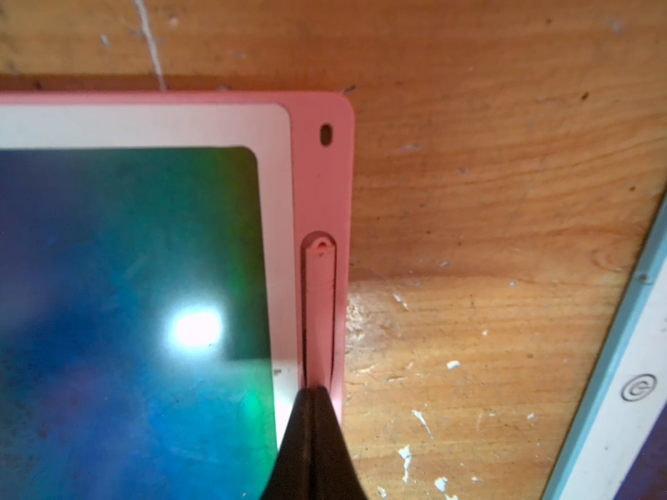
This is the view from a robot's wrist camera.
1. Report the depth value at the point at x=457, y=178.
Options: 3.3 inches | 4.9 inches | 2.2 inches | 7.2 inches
3.3 inches
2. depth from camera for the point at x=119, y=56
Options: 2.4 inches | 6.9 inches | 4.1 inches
2.4 inches
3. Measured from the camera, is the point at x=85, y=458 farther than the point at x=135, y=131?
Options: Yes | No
Yes
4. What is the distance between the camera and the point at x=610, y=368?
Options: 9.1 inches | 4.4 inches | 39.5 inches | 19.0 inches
4.4 inches
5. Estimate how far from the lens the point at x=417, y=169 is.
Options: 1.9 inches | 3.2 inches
3.2 inches
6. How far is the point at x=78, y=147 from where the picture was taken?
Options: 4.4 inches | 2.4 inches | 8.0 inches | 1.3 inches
2.4 inches
